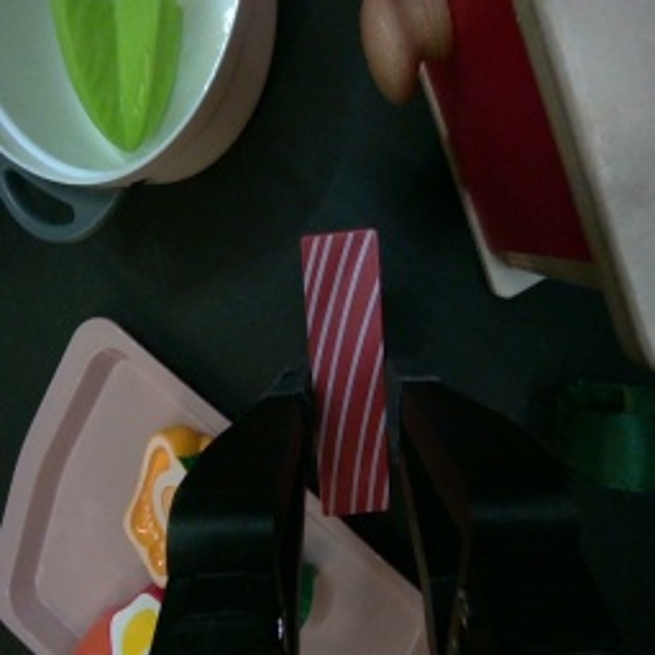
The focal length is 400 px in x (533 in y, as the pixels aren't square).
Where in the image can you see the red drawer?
[525,167]

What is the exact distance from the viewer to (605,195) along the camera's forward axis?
0.221ft

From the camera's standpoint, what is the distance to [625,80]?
65 millimetres

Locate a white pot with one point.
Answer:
(144,116)

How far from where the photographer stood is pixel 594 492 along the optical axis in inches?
7.29

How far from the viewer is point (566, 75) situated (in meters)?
0.07

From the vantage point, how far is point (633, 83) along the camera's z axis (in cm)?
6.5

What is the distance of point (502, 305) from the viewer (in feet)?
0.61

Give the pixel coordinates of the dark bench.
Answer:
(282, 234)

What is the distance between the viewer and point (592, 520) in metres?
0.19

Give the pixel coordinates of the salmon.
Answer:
(346, 408)
